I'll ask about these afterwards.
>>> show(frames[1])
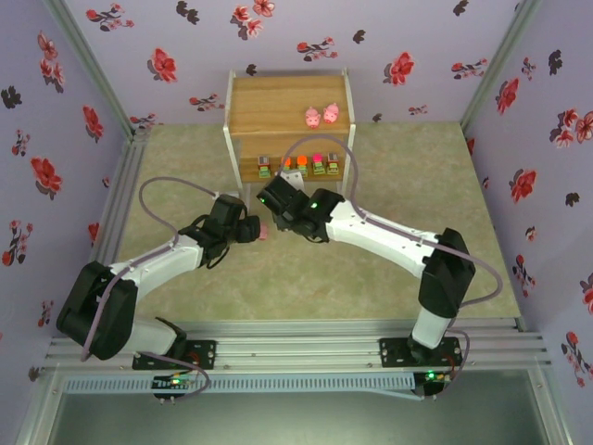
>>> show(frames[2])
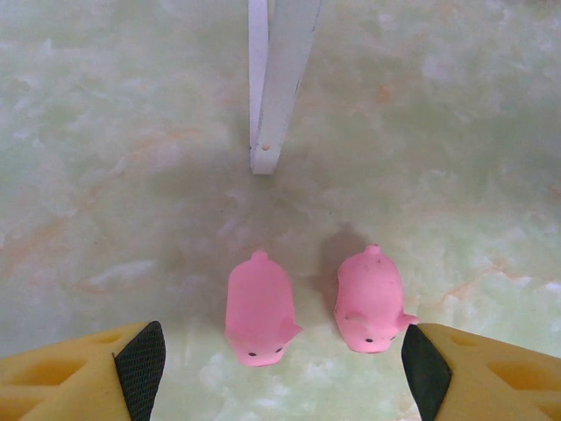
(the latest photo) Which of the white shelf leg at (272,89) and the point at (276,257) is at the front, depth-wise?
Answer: The white shelf leg at (272,89)
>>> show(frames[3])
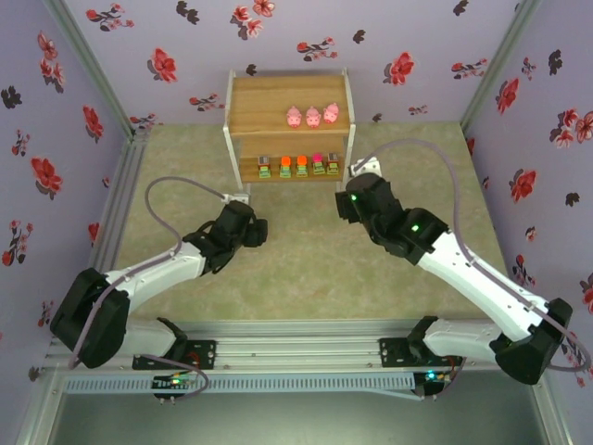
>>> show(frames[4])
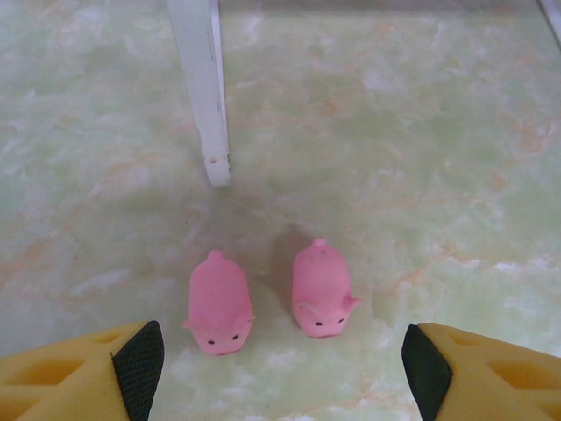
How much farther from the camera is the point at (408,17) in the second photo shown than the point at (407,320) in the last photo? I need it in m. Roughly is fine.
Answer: 0.04 metres
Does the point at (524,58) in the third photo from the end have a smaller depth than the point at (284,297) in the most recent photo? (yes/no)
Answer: No
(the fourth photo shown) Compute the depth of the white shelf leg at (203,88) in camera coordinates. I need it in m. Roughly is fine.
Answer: 0.13 metres
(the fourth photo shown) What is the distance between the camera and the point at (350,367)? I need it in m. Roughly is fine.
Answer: 0.18 metres
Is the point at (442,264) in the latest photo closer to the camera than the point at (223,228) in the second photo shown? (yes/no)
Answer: No
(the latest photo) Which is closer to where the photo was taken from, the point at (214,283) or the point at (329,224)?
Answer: The point at (214,283)
